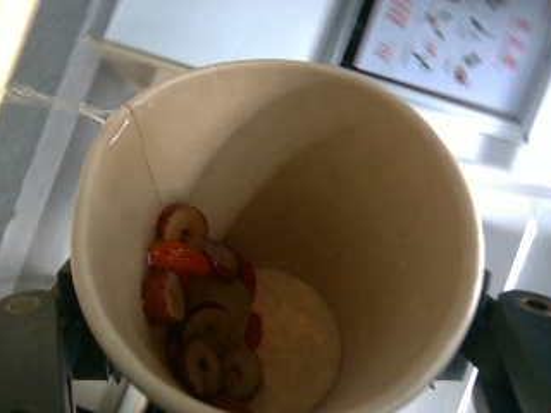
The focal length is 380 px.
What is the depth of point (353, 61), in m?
1.384
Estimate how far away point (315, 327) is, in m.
0.146
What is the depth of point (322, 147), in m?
0.113
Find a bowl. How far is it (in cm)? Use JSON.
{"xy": [276, 141], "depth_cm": 12.0}
